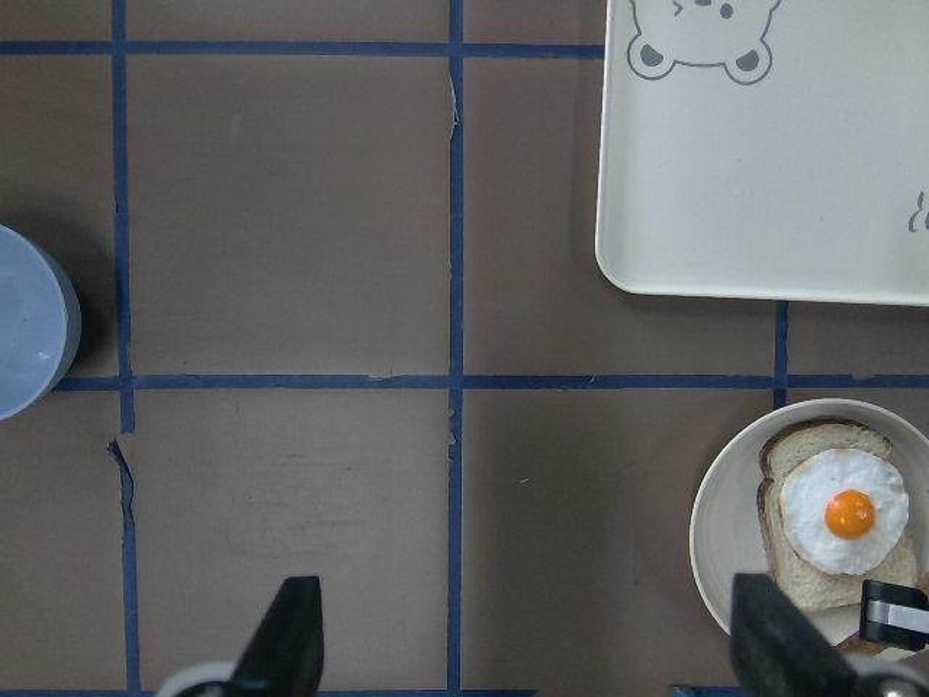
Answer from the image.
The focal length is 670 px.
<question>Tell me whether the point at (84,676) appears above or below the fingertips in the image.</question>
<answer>below</answer>
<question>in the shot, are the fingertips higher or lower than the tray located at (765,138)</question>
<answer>lower</answer>
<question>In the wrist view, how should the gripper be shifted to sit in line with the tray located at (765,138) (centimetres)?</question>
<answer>right by 19.9 / up by 17.3</answer>
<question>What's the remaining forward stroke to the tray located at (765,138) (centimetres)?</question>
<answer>34.8</answer>
